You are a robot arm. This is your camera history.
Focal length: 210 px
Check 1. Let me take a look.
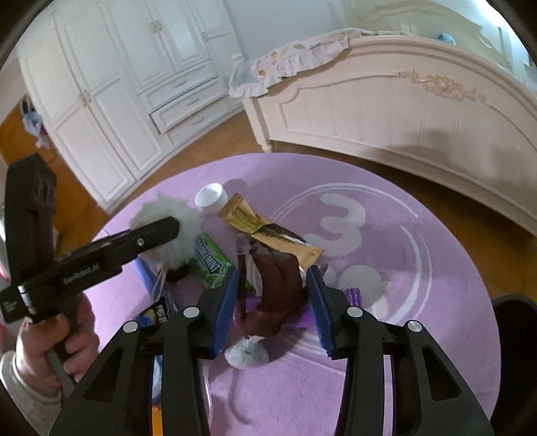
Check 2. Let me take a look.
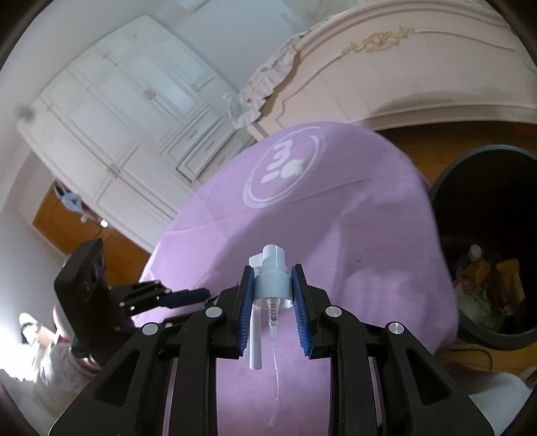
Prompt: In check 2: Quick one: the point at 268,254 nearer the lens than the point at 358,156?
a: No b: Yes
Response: b

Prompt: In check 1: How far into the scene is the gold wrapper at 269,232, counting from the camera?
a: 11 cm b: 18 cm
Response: b

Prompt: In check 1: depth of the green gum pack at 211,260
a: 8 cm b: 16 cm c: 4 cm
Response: b

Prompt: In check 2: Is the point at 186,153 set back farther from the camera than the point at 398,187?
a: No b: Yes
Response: b

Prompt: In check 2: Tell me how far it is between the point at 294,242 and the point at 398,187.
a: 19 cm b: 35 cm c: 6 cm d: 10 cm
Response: d

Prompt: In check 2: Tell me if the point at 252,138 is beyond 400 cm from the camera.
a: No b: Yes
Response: a

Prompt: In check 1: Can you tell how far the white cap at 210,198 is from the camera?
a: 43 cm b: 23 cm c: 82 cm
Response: b

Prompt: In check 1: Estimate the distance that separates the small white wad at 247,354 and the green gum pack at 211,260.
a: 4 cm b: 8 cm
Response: b

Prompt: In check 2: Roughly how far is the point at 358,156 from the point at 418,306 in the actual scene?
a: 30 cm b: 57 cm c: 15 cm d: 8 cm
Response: c

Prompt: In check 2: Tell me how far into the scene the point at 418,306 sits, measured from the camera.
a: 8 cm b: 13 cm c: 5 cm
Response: a

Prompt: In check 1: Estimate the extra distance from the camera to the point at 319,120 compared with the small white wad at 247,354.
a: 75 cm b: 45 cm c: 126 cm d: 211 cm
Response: a

